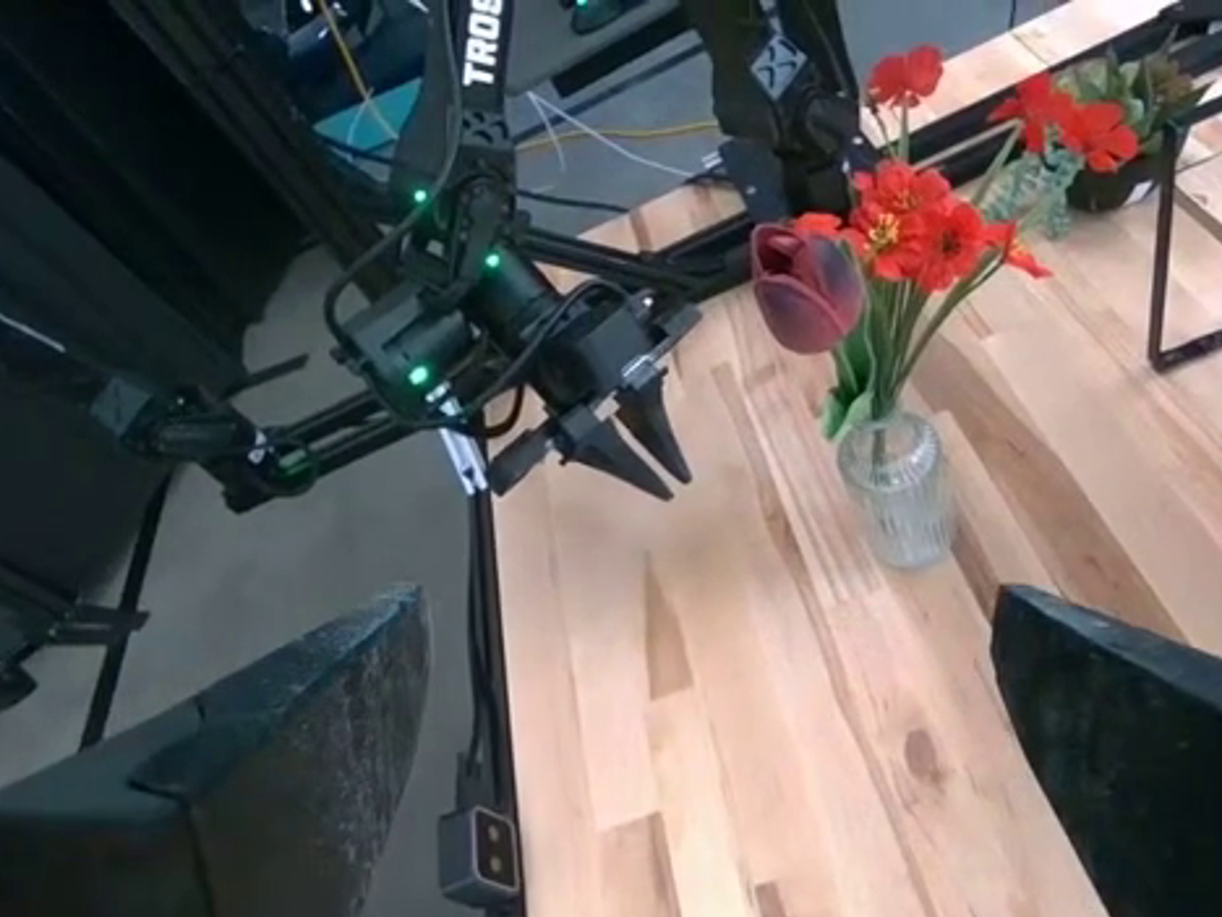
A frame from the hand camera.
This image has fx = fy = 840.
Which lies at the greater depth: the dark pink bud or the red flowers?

The red flowers.

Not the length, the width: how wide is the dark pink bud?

Approximately 0.036 m.

